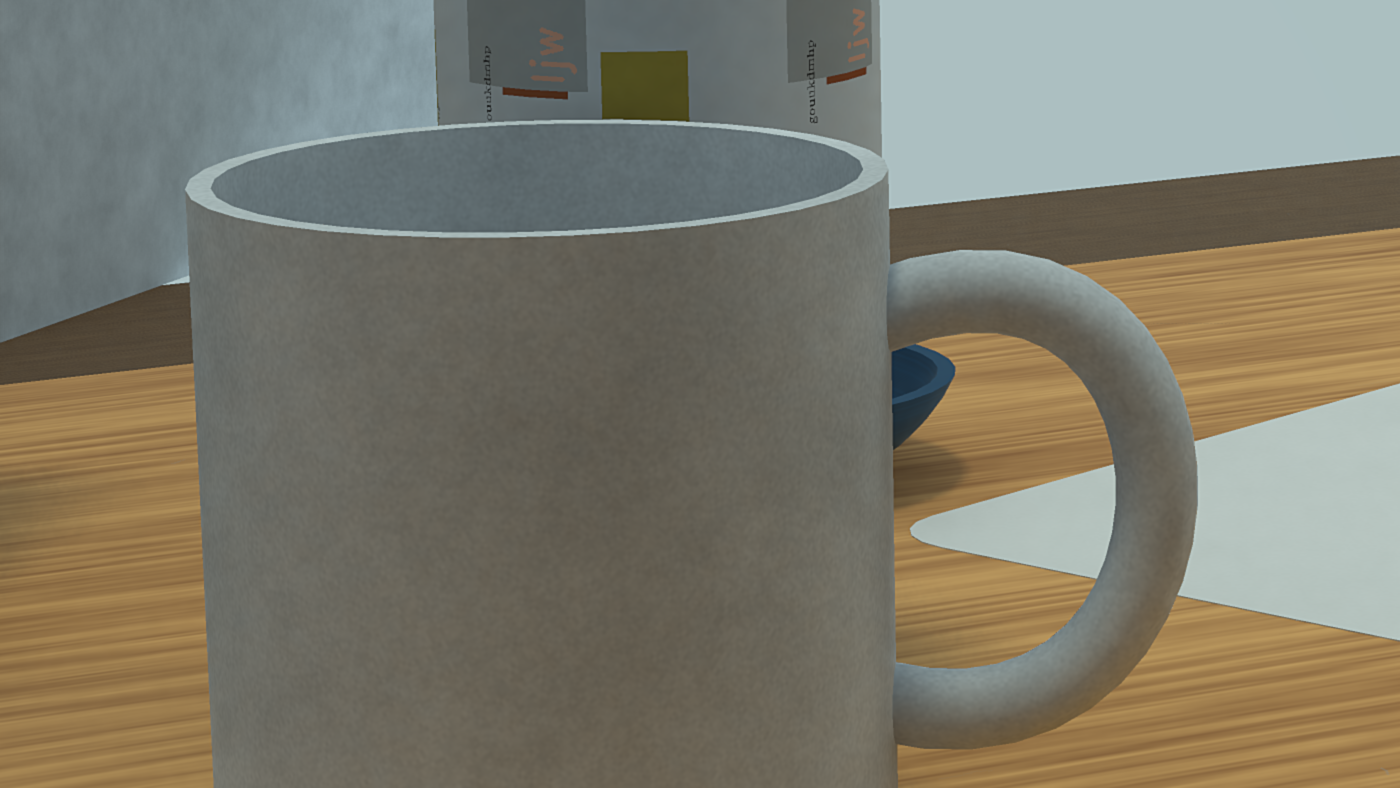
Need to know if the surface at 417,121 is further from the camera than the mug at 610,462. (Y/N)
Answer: Y
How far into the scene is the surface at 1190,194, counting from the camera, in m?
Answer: 5.72
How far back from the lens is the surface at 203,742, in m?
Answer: 0.63
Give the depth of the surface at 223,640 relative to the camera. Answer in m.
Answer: 0.55
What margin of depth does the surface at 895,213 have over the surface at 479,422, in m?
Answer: 5.12
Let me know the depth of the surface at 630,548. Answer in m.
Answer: 0.52
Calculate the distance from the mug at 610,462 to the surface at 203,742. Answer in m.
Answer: 0.13
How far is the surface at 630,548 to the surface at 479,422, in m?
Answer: 0.02
